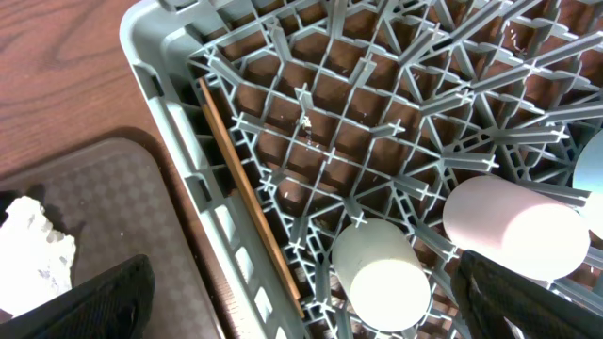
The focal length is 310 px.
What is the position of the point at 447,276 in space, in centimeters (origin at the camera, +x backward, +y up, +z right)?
(-30.4, -10.8, 14.8)

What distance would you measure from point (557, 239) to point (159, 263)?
364 mm

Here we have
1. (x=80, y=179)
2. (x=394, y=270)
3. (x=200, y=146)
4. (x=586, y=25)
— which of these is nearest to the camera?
(x=394, y=270)

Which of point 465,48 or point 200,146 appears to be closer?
point 200,146

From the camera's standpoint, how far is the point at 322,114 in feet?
1.056

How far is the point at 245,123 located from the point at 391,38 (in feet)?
0.545

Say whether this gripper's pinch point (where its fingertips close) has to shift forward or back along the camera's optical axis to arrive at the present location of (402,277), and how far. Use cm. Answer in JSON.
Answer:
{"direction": "forward", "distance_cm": 12.4}

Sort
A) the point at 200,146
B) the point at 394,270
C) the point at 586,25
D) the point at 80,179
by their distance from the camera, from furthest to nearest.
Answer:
the point at 80,179
the point at 586,25
the point at 200,146
the point at 394,270

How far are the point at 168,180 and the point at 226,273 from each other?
0.497 feet

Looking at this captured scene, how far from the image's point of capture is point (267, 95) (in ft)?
1.054

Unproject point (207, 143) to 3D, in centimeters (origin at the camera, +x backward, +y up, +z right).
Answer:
(-29.6, 2.4, -8.8)

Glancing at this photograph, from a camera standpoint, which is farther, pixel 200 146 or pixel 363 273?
pixel 200 146

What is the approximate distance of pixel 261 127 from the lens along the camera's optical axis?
30.8 centimetres

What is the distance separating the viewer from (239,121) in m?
0.307

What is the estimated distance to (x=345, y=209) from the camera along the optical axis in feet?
1.006

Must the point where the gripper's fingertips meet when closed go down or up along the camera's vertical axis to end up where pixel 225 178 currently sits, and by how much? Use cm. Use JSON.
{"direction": "up", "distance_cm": 2.5}

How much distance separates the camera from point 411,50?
28.4 centimetres

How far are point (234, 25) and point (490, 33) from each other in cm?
25.3

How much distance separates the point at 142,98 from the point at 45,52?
124 mm

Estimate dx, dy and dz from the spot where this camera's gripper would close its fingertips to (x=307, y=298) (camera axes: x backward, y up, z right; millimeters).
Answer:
(-227, -102, 10)

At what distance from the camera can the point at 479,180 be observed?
11.29 inches

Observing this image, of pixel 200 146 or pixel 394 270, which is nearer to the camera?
pixel 394 270

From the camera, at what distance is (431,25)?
0.291m

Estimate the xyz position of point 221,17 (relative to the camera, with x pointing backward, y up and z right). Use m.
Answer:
(-0.288, 0.143, -0.073)

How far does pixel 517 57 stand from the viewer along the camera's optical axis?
0.290 metres

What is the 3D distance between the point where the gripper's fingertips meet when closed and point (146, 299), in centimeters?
4.6

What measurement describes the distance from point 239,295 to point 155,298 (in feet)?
0.545
